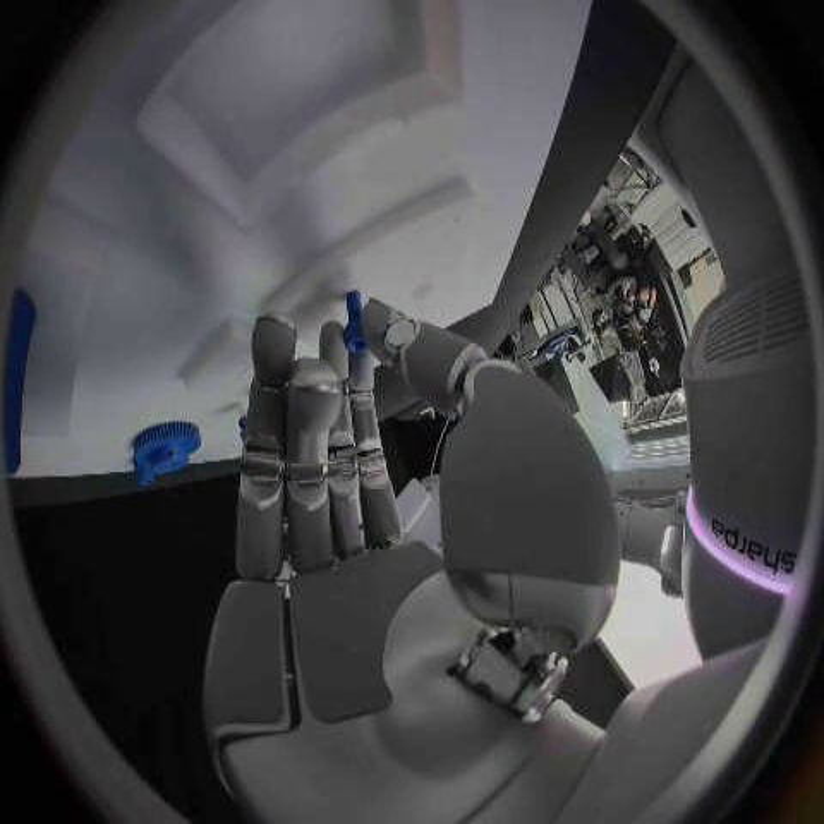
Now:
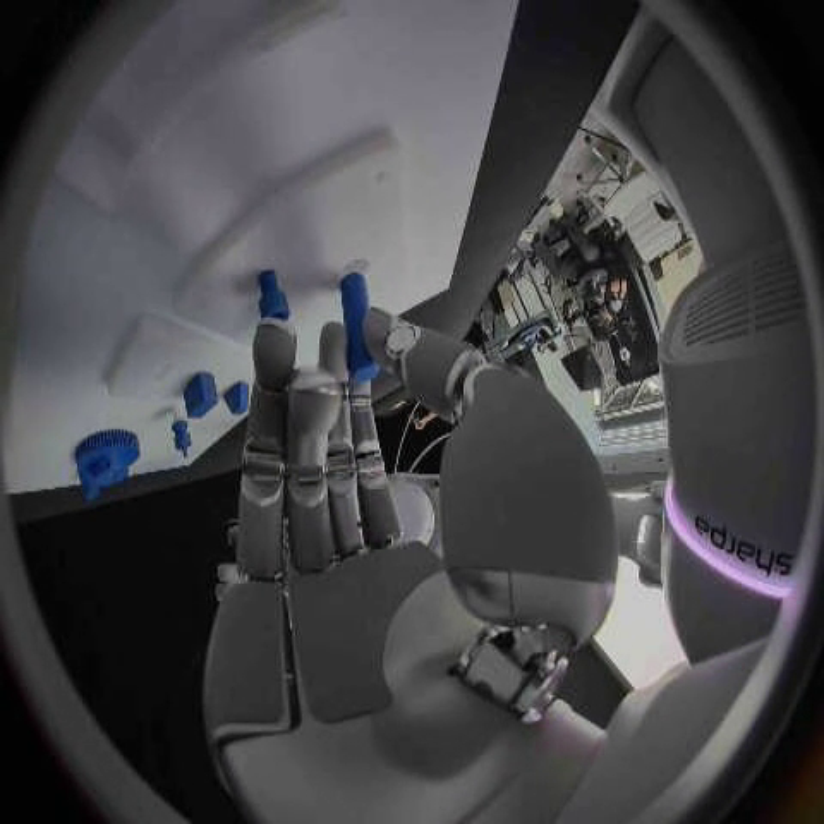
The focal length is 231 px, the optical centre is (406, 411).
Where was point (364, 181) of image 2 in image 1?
[442, 222]
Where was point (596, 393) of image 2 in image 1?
[625, 405]
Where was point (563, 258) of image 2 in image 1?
[592, 265]
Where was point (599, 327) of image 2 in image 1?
[629, 337]
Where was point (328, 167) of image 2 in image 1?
[417, 211]
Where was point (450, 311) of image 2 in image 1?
[490, 324]
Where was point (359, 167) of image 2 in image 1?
[440, 212]
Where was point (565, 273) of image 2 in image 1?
[594, 281]
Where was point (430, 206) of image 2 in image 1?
[487, 241]
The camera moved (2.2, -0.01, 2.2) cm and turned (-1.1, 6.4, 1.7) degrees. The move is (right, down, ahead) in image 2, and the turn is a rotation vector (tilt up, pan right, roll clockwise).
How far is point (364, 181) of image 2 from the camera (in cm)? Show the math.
Match in image 1: (442, 222)
Lens distortion: too large to triangulate
Depth: about 7.7 cm
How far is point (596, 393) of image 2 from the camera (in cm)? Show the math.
Match in image 1: (625, 405)
Lens distortion: too large to triangulate
Depth: about 251.6 cm
